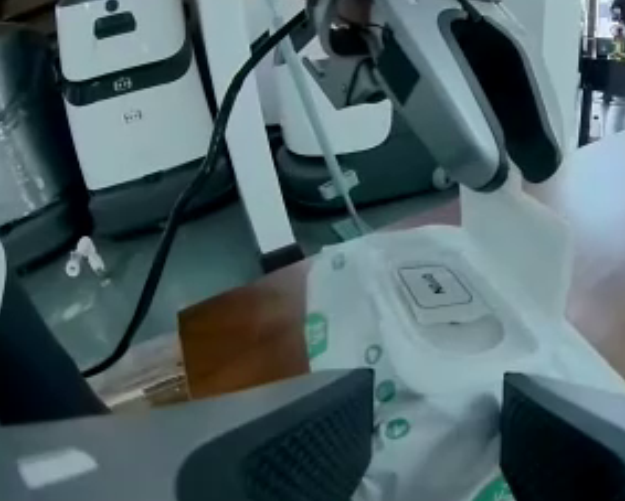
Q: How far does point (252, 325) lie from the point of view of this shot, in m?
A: Roughly 0.24 m
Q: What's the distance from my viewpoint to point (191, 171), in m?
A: Roughly 1.49 m
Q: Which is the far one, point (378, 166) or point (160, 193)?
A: Point (160, 193)
